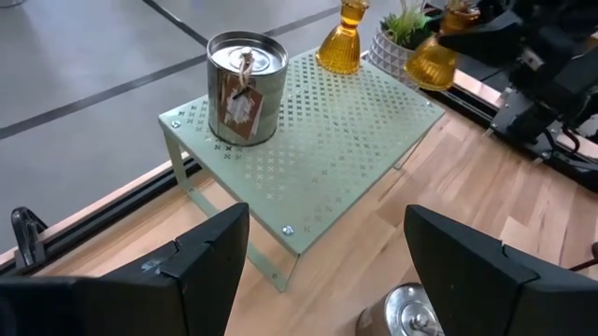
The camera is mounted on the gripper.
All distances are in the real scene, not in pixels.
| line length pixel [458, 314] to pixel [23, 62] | 2.447 m |
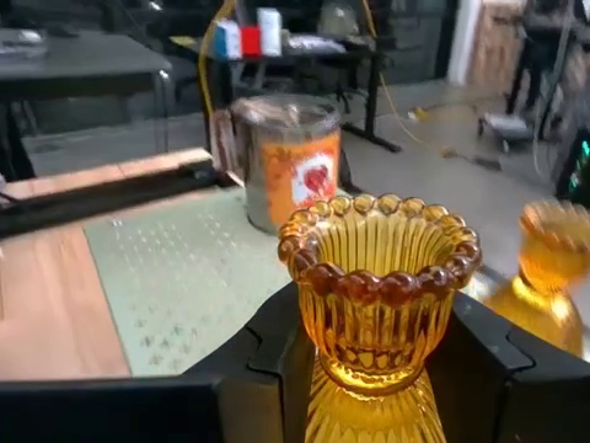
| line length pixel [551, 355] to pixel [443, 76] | 5.644 m |
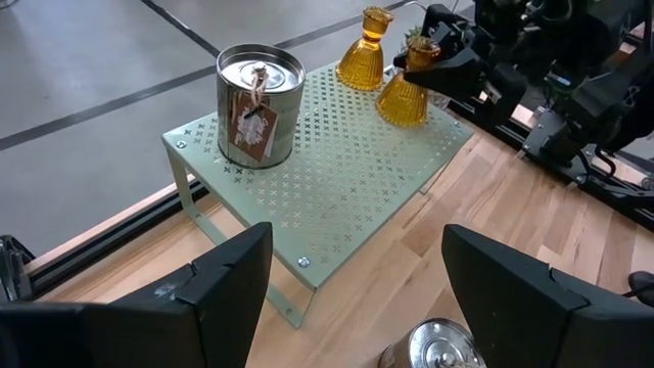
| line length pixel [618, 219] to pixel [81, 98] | 2.178 m |
